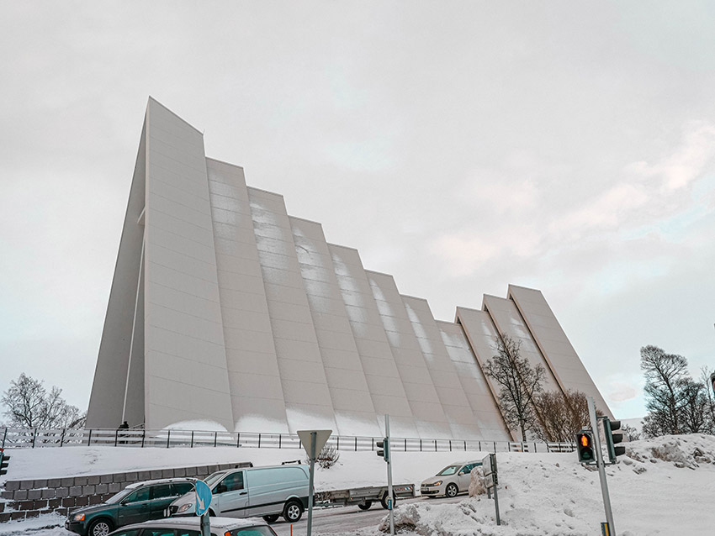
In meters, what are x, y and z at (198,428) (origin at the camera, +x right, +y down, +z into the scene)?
(-7.15, 7.23, 24.64)

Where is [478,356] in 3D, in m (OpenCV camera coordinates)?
(9.97, 7.33, 45.38)

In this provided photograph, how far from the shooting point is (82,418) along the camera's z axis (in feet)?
189

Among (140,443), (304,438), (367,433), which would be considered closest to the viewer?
(304,438)

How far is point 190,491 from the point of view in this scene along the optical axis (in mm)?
13141

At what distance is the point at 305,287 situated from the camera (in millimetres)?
37250

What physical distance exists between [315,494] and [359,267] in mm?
27258

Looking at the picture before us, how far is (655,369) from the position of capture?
42.5 meters

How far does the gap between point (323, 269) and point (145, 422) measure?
18.2 m

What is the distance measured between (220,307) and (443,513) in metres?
21.1

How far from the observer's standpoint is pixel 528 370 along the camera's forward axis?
41438 mm

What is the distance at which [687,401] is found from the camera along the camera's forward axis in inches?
1757

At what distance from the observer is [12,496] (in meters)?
14.5

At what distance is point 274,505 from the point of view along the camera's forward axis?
14.1m

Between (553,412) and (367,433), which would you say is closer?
(367,433)

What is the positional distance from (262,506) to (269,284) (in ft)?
70.6

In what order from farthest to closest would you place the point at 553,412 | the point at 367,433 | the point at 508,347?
the point at 508,347
the point at 553,412
the point at 367,433

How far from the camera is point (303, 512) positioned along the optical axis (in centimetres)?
1537

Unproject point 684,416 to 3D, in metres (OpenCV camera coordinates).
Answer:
(25.63, 11.64, 43.06)

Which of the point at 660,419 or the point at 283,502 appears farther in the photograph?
the point at 660,419

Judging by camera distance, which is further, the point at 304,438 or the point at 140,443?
the point at 140,443

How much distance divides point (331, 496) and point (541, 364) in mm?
33780

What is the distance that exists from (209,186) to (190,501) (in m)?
27.1
